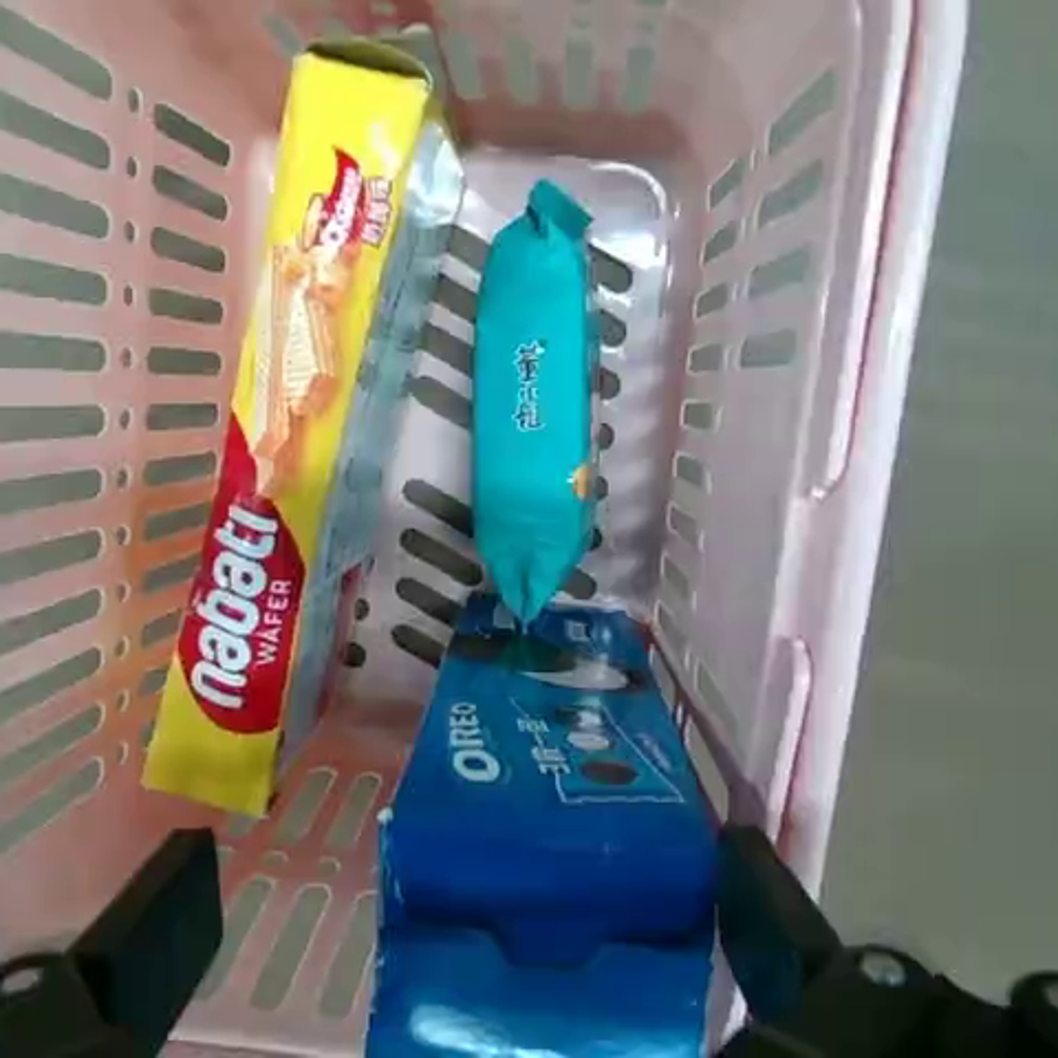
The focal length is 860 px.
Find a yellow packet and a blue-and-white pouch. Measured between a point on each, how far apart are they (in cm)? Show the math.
Yellow packet: pixel (303, 516), depth ≈ 21.6 cm
Blue-and-white pouch: pixel (554, 825), depth ≈ 14.6 cm
Difference across the image ≈ 8.2 cm
Depth difference = 21.6 - 14.6 = 7.0 cm
Total distance = sqrt(difference across the image^2 + depth difference^2) = sqrt(8.2^2 + 7.0^2) = 10.8 cm
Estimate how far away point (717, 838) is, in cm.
14.6
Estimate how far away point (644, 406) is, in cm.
30.0
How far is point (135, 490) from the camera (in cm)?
24.9
